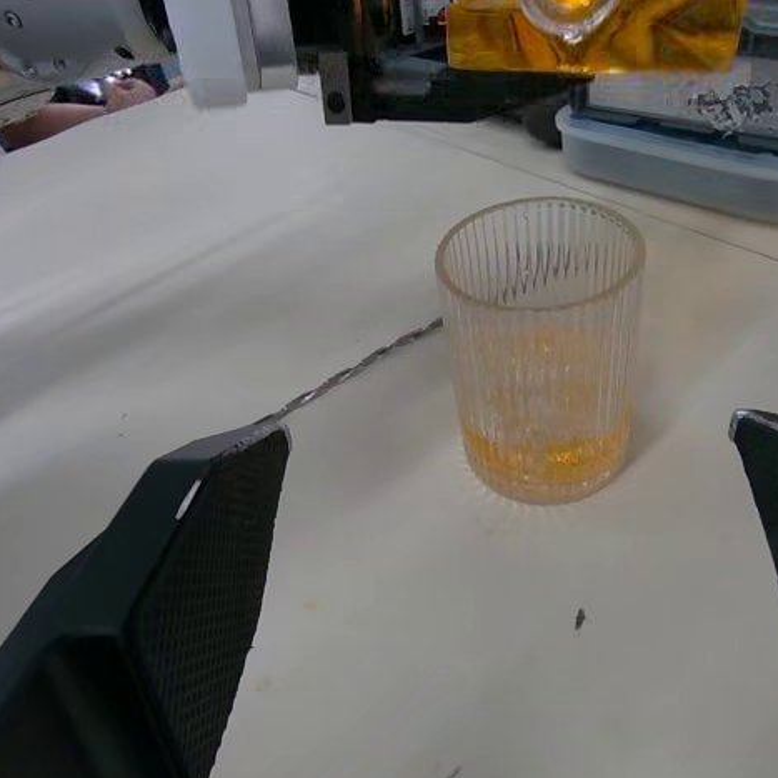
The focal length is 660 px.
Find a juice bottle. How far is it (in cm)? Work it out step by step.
Position in the image: (555, 35)
Edges: (448, 36), (738, 36)
Size in pixels = 738 - 448 = 290 px
Physical size ~ 7.7 cm
Depth = focal length * physical size / size in pixels = 660 * 7.7 / 290 = 17.5 cm
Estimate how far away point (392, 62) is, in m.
0.221
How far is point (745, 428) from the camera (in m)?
0.101
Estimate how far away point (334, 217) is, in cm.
43.0
